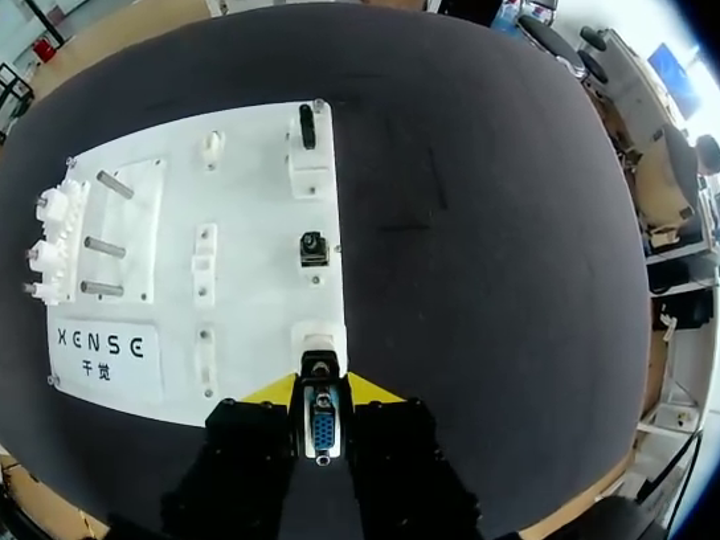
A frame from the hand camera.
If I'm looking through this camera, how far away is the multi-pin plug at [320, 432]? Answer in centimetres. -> 9.5 cm or so.
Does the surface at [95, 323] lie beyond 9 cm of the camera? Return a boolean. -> True
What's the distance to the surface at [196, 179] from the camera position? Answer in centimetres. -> The surface at [196, 179] sits about 18.2 cm away.
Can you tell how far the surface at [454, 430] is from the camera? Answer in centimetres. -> The camera is 18.5 cm from the surface at [454, 430].
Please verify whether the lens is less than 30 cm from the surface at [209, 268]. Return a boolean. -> True
